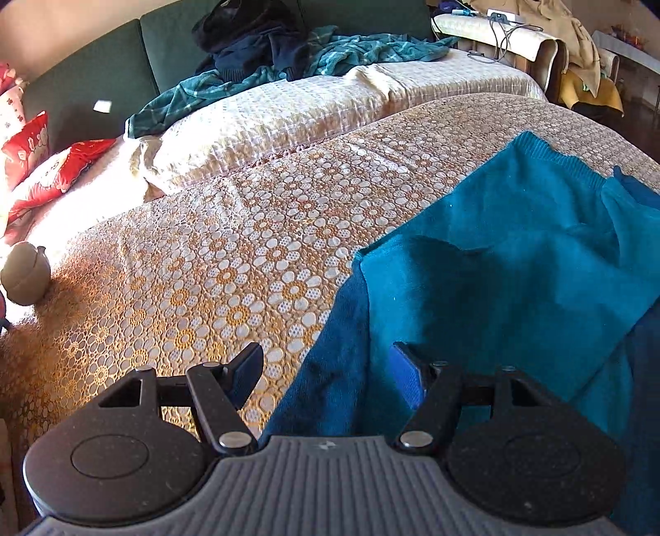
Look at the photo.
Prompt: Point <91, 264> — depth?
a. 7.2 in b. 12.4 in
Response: b.

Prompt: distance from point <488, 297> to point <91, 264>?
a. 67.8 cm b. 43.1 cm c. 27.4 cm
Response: b.

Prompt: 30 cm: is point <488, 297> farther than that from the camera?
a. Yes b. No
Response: b.

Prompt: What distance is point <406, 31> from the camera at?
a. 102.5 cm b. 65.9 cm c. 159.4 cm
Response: a.

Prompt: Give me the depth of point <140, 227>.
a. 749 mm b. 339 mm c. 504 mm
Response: b.

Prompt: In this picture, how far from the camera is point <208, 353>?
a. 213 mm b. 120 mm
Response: a.

